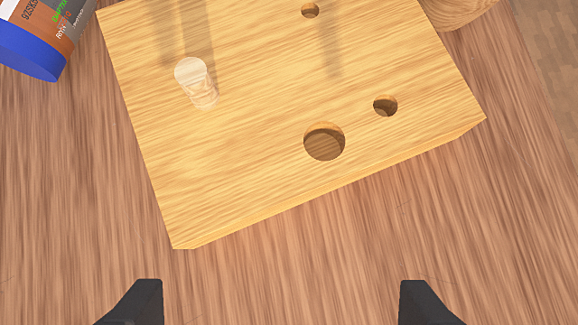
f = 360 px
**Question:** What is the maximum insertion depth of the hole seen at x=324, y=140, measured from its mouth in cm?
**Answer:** 2 centimeters

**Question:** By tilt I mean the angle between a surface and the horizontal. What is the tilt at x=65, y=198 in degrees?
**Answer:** 0°

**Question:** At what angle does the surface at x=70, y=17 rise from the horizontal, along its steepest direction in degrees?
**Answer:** 83°

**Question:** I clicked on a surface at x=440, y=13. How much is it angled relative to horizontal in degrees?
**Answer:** 80°

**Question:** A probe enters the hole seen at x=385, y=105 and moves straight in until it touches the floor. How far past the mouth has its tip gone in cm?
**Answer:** 2 centimeters

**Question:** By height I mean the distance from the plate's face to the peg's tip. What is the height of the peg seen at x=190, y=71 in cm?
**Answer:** 3 centimeters

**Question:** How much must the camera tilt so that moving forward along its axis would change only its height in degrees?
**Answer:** 14°

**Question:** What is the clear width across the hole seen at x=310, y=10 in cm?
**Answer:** 1 centimeter

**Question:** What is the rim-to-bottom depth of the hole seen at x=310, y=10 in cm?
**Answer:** 1 centimeter

